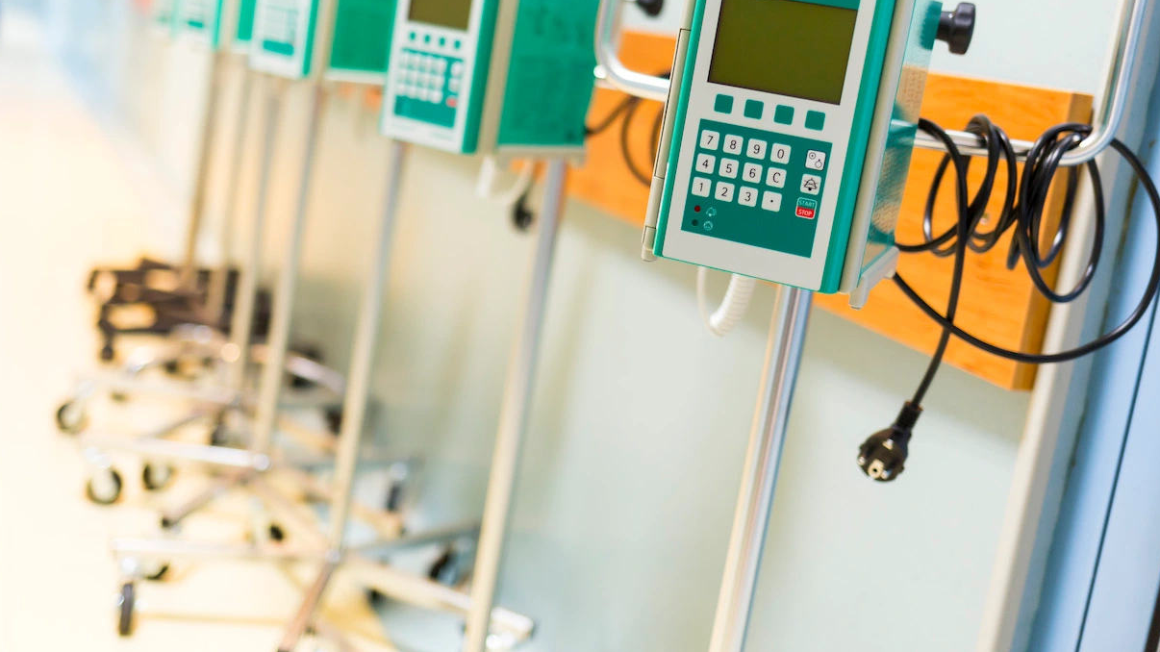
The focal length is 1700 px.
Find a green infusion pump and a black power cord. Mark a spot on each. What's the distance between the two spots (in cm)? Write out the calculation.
Green infusion pump: pixel (797, 112), depth ≈ 107.3 cm
Black power cord: pixel (1022, 249), depth ≈ 117.9 cm
Gap in the image plane ≈ 19.7 cm
Depth gap = 117.9 - 107.3 = 10.6 cm
Total distance = sqrt(gap in the image plane^2 + depth gap^2) = sqrt(19.7^2 + 10.6^2) = 22.4 cm
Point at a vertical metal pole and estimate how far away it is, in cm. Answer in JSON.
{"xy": [363, 355], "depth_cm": 202.6}
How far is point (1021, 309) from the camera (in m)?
1.280
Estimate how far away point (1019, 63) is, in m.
1.357
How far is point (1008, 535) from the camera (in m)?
1.294
